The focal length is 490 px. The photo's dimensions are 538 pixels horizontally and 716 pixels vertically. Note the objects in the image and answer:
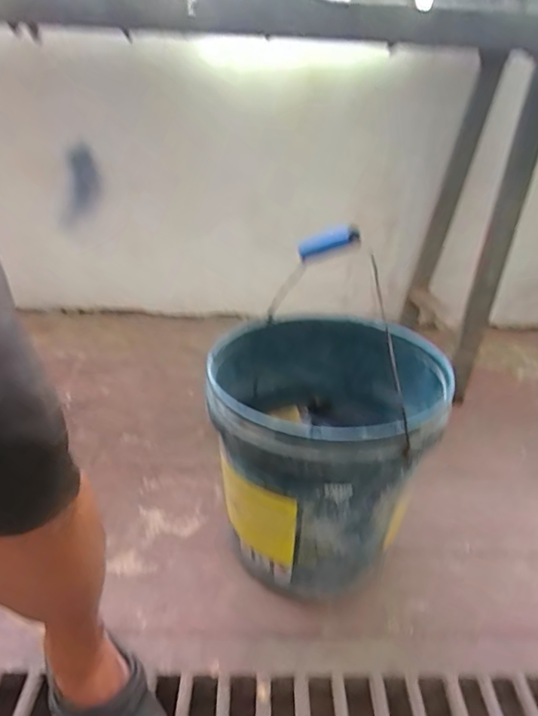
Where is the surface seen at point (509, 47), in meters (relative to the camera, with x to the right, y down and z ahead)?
(0.473, -0.586, 1.125)

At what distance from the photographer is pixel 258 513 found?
0.620 metres

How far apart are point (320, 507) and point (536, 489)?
21.48 inches

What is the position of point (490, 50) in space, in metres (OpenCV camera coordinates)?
(0.445, -0.595, 1.152)

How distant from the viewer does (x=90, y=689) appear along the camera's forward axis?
0.478m

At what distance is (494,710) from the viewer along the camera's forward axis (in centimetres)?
55.4

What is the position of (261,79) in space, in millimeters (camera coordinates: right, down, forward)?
(-20, -617, 1302)

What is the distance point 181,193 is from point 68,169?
32.3 centimetres

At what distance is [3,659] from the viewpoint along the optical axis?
57.1 centimetres

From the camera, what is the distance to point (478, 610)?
2.144ft

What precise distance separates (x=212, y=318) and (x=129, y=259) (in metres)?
0.279

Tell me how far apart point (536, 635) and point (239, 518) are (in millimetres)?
454

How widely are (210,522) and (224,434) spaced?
0.980ft

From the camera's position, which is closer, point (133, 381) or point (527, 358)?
point (133, 381)

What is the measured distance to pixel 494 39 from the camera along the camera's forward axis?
44.01 inches

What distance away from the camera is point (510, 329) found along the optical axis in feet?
5.489

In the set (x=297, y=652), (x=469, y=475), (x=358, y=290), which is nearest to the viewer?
(x=297, y=652)

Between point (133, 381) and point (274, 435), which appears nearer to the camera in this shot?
point (274, 435)

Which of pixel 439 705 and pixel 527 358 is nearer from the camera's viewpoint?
pixel 439 705

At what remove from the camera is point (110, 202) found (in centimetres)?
140.5

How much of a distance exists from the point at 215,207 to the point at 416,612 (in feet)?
3.317

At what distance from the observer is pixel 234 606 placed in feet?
2.164

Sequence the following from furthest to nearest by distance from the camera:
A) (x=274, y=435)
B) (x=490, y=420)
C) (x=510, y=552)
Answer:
(x=490, y=420) > (x=510, y=552) > (x=274, y=435)
